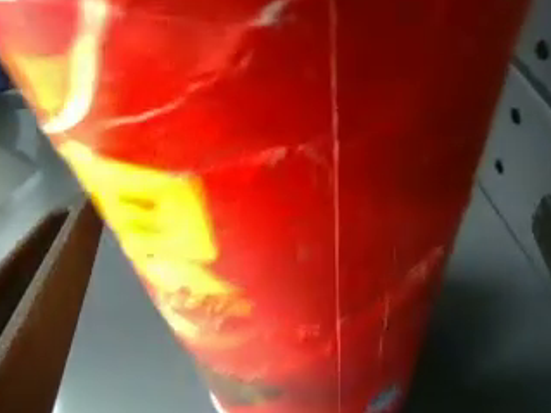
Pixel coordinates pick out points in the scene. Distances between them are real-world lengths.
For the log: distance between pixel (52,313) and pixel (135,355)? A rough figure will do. roughly 11cm
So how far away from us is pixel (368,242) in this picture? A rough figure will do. roughly 8cm
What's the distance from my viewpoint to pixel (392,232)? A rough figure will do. roughly 8cm
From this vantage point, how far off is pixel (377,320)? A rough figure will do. roughly 10cm
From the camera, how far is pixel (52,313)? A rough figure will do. roughly 10cm
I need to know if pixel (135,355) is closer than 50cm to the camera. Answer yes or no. yes
